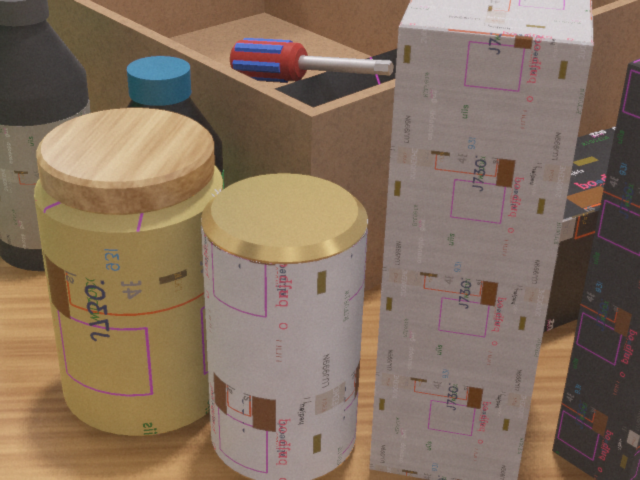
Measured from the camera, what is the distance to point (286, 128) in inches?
19.24

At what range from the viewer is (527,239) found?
1.193 feet

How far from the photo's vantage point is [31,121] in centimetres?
52.0

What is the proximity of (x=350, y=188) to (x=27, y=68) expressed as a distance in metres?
0.178

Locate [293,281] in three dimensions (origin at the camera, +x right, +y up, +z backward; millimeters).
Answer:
(-10, -15, -371)

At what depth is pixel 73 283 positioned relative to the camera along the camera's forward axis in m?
0.410

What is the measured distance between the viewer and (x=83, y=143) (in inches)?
16.23

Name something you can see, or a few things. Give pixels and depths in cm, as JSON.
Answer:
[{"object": "jar", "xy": [128, 265], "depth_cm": 39.9}]

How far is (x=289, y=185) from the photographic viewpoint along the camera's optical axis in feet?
1.339

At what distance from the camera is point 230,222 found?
382 mm

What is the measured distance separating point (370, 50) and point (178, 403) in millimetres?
485

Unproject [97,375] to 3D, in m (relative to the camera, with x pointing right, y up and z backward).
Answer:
(-0.097, -0.059, -0.432)

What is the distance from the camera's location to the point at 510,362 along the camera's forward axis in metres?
0.394

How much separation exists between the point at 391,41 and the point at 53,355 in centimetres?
44.3

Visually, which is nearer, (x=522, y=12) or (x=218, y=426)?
(x=522, y=12)

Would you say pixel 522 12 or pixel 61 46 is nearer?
pixel 522 12

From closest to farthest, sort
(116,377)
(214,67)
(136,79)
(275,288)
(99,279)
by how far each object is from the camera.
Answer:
(275,288)
(99,279)
(116,377)
(136,79)
(214,67)

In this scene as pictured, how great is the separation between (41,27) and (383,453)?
281 millimetres
